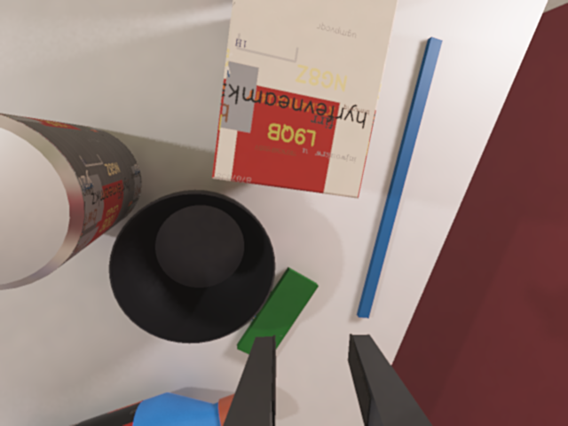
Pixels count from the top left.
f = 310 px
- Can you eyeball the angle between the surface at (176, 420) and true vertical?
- Roughly 21 degrees.
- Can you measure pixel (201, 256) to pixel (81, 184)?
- Roughly 12.8 centimeters.
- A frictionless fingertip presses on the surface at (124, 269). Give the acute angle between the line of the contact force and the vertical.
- Roughly 79 degrees.
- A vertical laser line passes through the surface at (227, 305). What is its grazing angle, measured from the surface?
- Roughly 21 degrees.
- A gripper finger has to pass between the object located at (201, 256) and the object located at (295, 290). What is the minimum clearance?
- Roughly 3.1 centimeters.
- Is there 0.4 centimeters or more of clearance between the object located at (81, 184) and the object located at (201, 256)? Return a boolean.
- True
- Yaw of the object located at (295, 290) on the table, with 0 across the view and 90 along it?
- Roughly 56 degrees.
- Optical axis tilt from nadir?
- Roughly 16 degrees.
